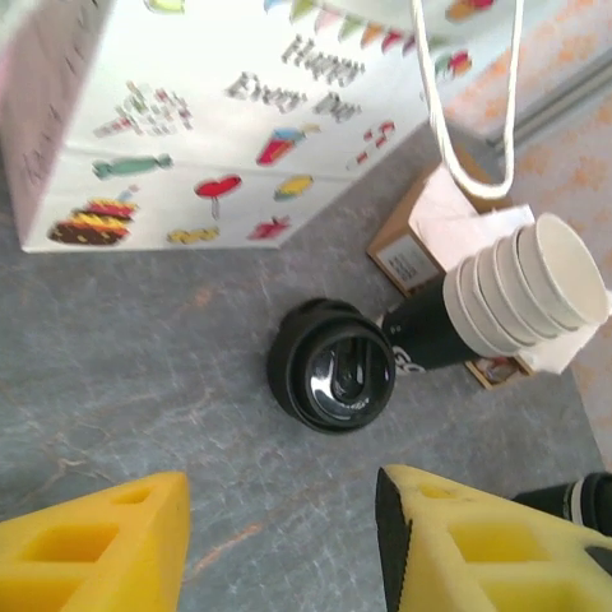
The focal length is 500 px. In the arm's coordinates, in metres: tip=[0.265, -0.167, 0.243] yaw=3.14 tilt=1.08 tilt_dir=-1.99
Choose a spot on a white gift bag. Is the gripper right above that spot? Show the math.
White gift bag: at (217, 115)
Where the gripper would land: (24, 541)
Gap right in the image: about 0.021 m
Gap up in the image: about 0.189 m
Image right, in the arm's axes = (cos(yaw), sin(yaw)) = (cos(3.14), sin(3.14)) = (-1.000, 0.002)
Image up, in the arm's axes = (-sin(yaw), cos(yaw)) = (-0.002, -1.000)
Move = gap right * image right + gap up * image up = 0.021 * (-1.000, 0.002) + 0.189 * (-0.002, -1.000) = (-0.021, -0.189) m
New position = tip + move = (0.265, -0.167) + (-0.021, -0.189) = (0.244, -0.356) m
Length of the move = sqrt((-0.021)^2 + (-0.189)^2) = 0.190 m
Lined up (within 0.02 m)? 0.190 >= 0.02, so no
